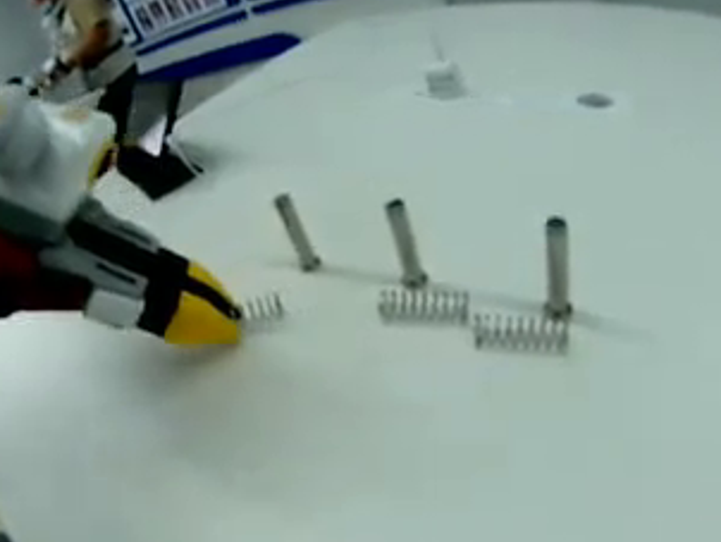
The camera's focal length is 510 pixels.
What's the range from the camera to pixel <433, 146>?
Roughly 18.0 inches
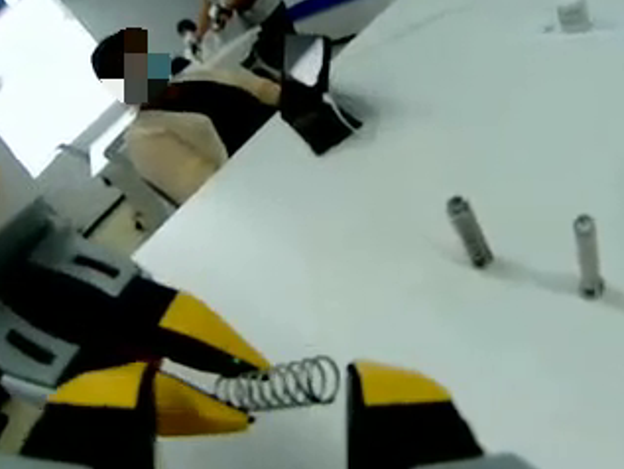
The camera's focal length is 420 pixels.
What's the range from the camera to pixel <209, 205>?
Roughly 24.4 inches
